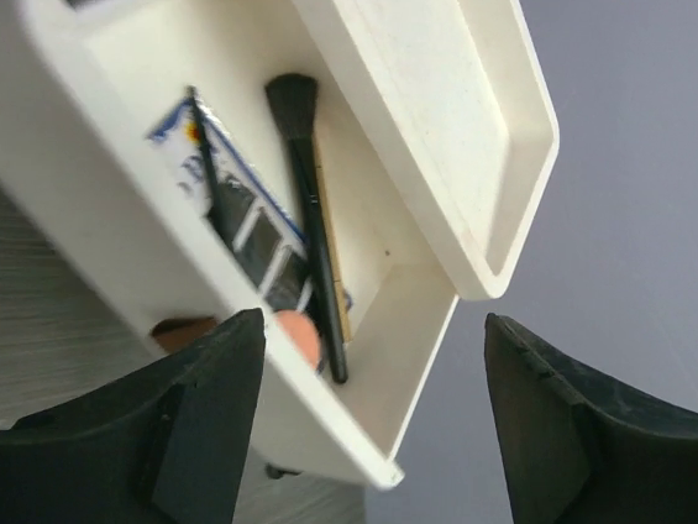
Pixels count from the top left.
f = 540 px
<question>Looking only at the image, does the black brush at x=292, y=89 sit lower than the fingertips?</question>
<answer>no</answer>
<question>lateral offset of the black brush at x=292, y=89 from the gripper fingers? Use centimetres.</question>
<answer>left: 4.9</answer>
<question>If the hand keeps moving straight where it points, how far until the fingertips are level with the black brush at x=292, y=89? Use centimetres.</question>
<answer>19.3</answer>
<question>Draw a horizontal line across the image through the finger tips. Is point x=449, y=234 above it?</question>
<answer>yes</answer>
